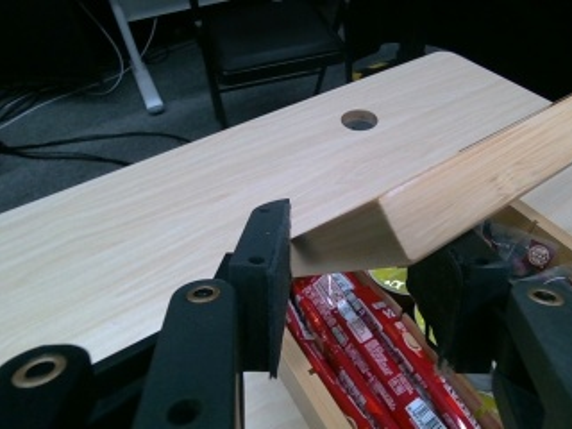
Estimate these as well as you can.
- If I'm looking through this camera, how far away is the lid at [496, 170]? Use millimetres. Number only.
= 70
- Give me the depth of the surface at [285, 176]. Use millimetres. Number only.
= 456
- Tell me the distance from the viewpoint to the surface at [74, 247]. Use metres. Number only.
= 0.409
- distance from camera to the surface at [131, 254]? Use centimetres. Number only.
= 39.6
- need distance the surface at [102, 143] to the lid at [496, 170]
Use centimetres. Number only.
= 172.8
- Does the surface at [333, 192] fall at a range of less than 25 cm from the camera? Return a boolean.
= False
